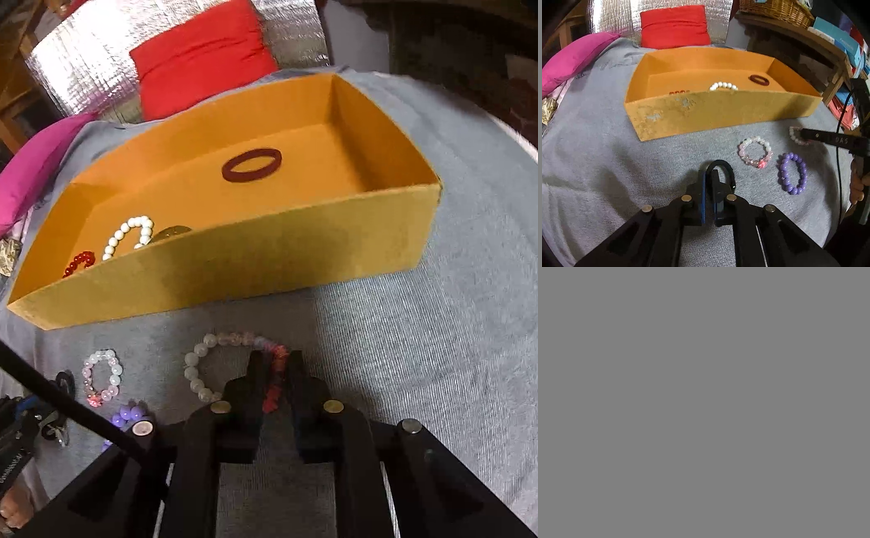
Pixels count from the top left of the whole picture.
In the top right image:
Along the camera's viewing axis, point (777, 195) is 12.3 cm out.
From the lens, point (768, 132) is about 17.7 cm away.
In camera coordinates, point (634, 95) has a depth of 13.4 cm.
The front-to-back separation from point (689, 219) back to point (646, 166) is 6.8 cm.
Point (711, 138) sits 16.2 cm from the camera.
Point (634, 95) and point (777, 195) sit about 21.5 cm from each other.
